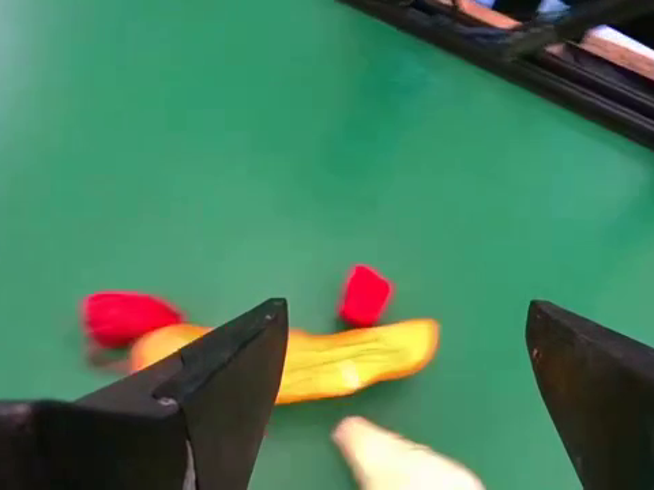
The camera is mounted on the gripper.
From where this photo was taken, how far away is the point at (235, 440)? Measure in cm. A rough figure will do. About 8 cm from the camera.
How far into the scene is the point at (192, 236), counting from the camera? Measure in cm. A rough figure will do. Close to 24 cm.
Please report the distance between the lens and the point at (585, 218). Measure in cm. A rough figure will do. Its depth is about 32 cm.
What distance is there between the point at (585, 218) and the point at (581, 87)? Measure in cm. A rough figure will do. Around 18 cm.
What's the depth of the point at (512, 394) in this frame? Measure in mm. The camera is 213 mm from the point at (512, 394).
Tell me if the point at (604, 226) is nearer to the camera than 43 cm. Yes
